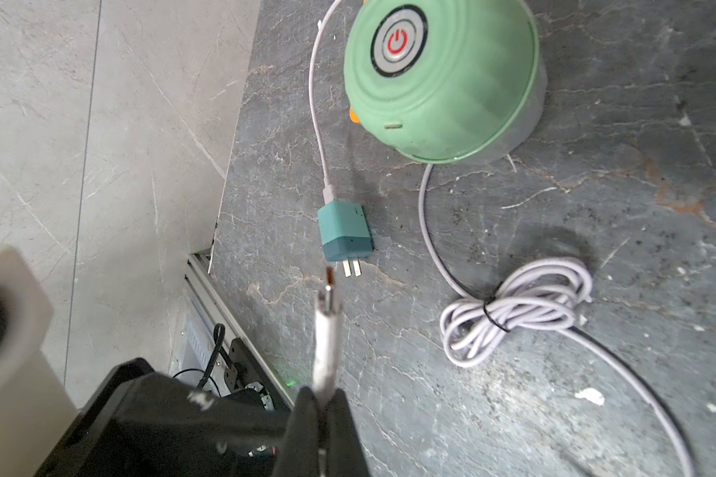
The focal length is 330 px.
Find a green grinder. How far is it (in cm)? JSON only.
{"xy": [445, 68], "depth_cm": 13.3}
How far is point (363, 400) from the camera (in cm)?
30.4
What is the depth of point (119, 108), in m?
0.473
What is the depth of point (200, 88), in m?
0.529
